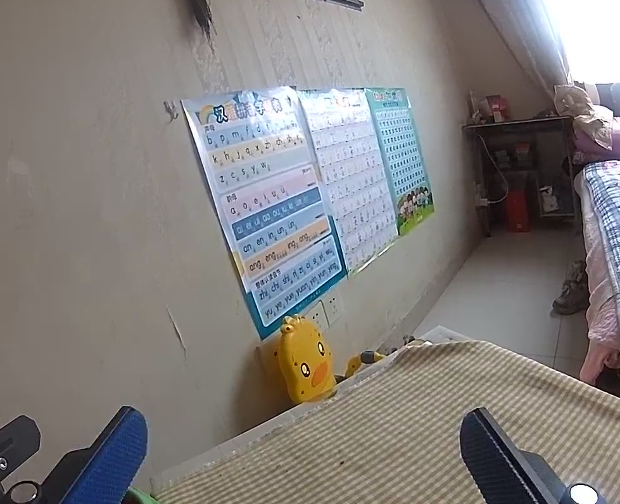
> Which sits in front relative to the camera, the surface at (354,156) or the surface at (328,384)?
surface at (328,384)
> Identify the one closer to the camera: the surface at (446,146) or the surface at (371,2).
surface at (371,2)
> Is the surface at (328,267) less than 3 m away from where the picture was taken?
yes
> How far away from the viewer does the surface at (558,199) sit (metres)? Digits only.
2.11
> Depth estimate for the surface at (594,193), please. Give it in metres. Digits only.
1.19
